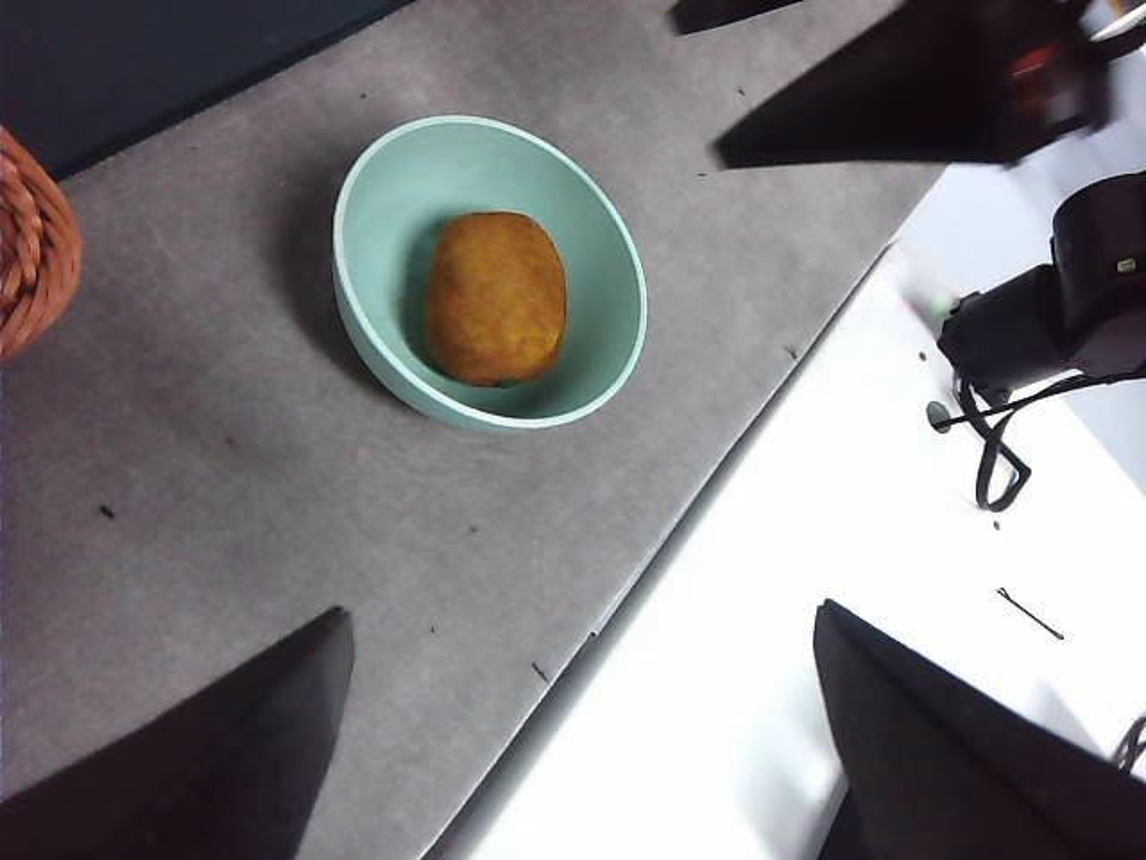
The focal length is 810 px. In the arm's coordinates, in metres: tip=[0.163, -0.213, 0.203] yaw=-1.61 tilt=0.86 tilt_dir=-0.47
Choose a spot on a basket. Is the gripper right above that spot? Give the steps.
Basket: at (42, 242)
Spot straight below the gripper: (353, 713)
Offset right in the image: about -0.105 m
Offset up in the image: about 0.109 m
Image right, in the arm's axes = (cos(yaw), sin(yaw)) = (cos(-1.61), sin(-1.61)) = (-0.039, -0.999)
Image up, in the arm's axes = (-sin(yaw), cos(yaw)) = (0.999, -0.039)
Move = offset right * image right + offset up * image up = -0.105 * (-0.039, -0.999) + 0.109 * (0.999, -0.039) = (0.113, 0.101) m
New position = tip + move = (0.163, -0.213) + (0.113, 0.101) = (0.276, -0.112) m
Length of the move = sqrt(0.113^2 + 0.101^2) = 0.152 m
Lined up (within 0.02 m)? 0.152 >= 0.02, so no
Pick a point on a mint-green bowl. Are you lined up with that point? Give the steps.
Mint-green bowl: at (439, 169)
Spot straight below the gripper: (353, 713)
Offset right in the image: about 0.005 m
Offset up in the image: about 0.200 m
Image right, in the arm's axes = (cos(yaw), sin(yaw)) = (cos(-1.61), sin(-1.61)) = (-0.039, -0.999)
Image up, in the arm's axes = (-sin(yaw), cos(yaw)) = (0.999, -0.039)
Move = offset right * image right + offset up * image up = 0.005 * (-0.039, -0.999) + 0.200 * (0.999, -0.039) = (0.200, -0.013) m
New position = tip + move = (0.163, -0.213) + (0.200, -0.013) = (0.363, -0.226) m
Length of the move = sqrt(0.200^2 + (-0.013)^2) = 0.200 m
Lined up (within 0.02 m)? 0.200 >= 0.02, so no
